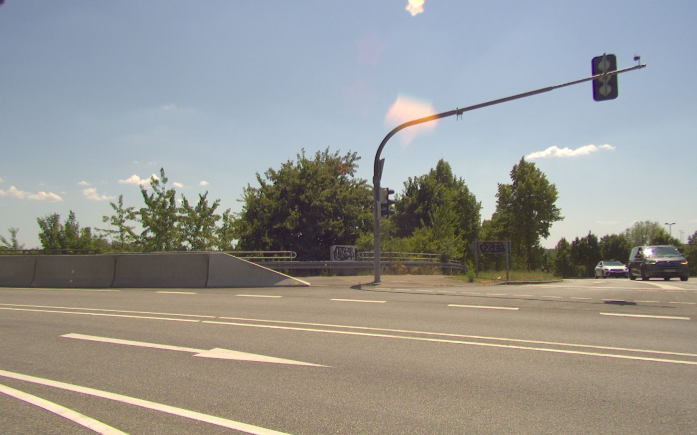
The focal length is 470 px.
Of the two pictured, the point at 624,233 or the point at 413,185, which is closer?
the point at 413,185

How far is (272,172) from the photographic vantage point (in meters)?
25.8

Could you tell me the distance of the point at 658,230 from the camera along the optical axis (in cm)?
7906

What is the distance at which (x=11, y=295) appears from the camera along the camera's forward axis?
45.6ft

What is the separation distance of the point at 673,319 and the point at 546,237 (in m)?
27.6

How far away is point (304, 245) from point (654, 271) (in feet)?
59.5

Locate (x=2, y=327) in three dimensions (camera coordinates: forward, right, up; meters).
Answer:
(8.17, -6.42, -1.98)

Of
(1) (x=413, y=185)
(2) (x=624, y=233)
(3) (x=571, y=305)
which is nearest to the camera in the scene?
(3) (x=571, y=305)

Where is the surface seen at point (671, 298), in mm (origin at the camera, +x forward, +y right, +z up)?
(12194, 8129, -2007)

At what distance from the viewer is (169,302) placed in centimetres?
1181

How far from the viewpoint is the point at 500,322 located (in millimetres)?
8434

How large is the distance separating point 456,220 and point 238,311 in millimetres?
25747

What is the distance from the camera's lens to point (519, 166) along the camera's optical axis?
35046 millimetres

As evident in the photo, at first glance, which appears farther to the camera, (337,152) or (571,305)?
(337,152)

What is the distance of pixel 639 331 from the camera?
754cm

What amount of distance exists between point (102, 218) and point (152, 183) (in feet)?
9.83

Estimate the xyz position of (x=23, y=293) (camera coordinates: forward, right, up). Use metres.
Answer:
(14.51, -10.64, -2.42)

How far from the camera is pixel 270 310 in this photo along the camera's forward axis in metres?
10.1

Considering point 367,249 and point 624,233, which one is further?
point 624,233

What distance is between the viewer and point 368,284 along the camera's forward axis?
16573mm

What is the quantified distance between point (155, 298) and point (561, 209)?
96.9 feet

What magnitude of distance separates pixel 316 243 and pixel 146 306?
40.0ft

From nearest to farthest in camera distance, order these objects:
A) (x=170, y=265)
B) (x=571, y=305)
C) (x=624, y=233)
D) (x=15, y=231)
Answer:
(x=571, y=305) → (x=170, y=265) → (x=15, y=231) → (x=624, y=233)
